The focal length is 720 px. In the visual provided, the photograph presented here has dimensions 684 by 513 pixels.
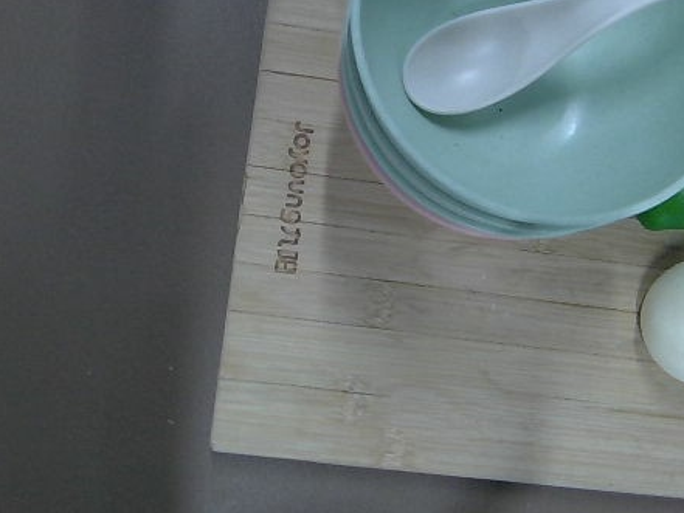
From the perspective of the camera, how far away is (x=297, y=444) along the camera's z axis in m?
0.335

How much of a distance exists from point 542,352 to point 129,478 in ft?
0.659

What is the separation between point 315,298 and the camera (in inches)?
13.14

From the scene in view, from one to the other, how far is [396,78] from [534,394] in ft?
0.548

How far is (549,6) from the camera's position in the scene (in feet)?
0.862

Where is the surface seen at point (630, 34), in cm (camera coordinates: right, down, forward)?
(11.3, -8.7, 27.6)

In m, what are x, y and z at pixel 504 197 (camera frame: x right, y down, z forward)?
(0.060, -0.022, 0.262)

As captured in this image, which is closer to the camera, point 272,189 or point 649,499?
point 272,189

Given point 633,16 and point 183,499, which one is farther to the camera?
point 183,499

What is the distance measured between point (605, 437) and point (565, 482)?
2.9cm

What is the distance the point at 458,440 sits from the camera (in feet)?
1.120

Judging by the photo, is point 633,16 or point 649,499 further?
point 649,499

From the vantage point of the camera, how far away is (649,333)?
33.5 centimetres

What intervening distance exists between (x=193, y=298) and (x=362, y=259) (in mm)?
81

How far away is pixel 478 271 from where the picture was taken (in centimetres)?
34.0

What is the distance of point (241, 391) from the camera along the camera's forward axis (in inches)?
13.09

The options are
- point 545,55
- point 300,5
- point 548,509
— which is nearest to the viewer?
point 545,55

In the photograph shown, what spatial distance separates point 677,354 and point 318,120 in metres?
0.194

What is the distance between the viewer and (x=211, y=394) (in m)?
0.338

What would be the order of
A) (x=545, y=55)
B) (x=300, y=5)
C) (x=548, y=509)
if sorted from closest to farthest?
(x=545, y=55) < (x=300, y=5) < (x=548, y=509)

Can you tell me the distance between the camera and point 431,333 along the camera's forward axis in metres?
0.339

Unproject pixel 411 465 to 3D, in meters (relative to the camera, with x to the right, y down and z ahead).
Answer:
(0.032, 0.097, 0.340)

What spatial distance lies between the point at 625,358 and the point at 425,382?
0.098m
